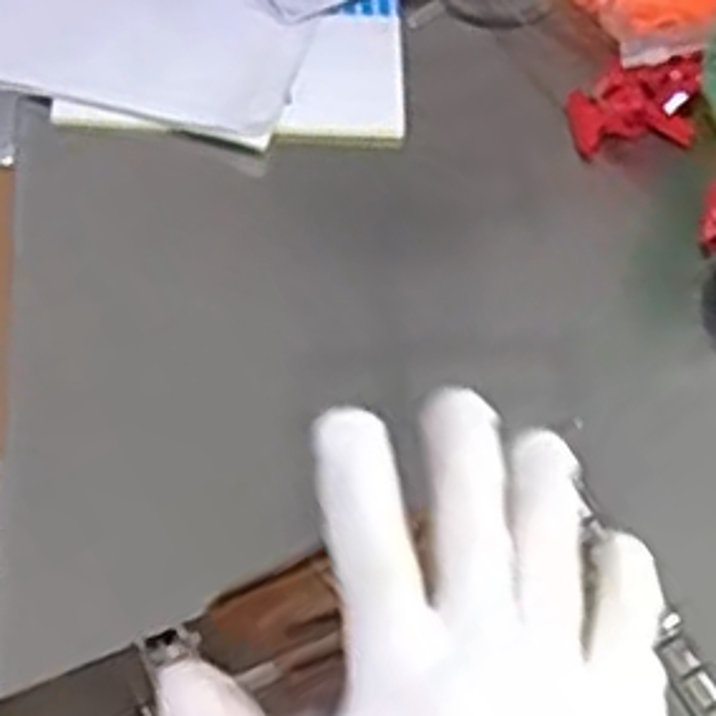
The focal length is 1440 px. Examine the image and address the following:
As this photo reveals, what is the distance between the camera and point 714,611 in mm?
772

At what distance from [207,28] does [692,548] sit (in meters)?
0.37

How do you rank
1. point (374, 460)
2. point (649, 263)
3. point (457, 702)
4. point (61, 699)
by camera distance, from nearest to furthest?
point (457, 702) → point (374, 460) → point (61, 699) → point (649, 263)

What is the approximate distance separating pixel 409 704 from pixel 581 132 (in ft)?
1.31

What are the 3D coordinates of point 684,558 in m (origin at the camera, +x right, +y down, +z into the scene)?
(0.171, 0.105, 0.776)

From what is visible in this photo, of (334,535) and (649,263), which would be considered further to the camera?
(649,263)

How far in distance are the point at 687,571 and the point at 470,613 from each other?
1.333 feet

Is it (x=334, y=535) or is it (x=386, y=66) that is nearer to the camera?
(x=334, y=535)

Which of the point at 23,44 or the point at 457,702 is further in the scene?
the point at 23,44

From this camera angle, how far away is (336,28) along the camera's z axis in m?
0.73

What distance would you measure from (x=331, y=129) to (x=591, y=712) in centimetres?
37.2

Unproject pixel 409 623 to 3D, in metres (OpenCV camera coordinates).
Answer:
(0.014, 0.071, 0.393)

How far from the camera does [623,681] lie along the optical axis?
410 millimetres

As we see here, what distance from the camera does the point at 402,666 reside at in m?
0.38

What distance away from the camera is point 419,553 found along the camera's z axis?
0.41 metres

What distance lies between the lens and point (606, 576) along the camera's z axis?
0.42 meters

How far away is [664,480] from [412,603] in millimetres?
407

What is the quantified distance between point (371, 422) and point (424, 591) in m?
0.05

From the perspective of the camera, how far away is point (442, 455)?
0.43 m

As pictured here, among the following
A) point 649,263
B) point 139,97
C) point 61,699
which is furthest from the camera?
point 649,263

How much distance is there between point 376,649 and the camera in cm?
38.7

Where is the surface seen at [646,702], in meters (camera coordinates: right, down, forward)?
(0.079, 0.094, 0.408)

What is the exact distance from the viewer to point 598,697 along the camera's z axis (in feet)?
1.32
